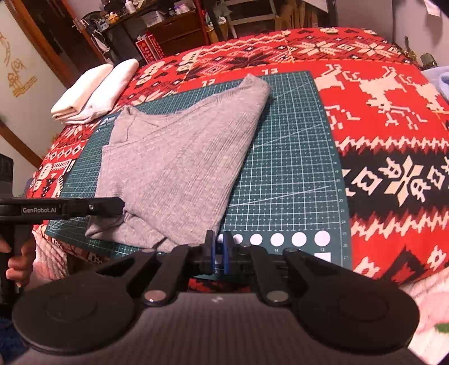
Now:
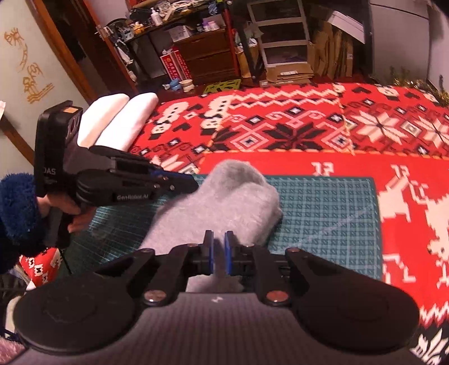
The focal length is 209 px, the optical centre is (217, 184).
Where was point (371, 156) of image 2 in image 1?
[308, 61]
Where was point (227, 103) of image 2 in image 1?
[196, 54]
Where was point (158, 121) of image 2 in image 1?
[140, 77]
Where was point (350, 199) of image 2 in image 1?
[291, 82]
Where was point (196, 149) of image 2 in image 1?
[174, 82]
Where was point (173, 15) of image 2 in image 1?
[146, 2]
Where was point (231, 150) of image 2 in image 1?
[201, 76]
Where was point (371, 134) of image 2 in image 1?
[310, 52]
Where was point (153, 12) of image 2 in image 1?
[127, 1]
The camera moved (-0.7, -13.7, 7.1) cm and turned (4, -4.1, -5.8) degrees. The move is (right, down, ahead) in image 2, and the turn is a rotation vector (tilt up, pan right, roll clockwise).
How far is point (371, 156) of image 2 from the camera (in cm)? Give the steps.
Same point in image 1: (308, 61)
Lens distortion: too large to triangulate
Depth ≈ 22.2 cm
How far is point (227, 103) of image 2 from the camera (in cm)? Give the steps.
Same point in image 1: (196, 54)
Lens distortion: too large to triangulate
Depth ≈ 42.5 cm
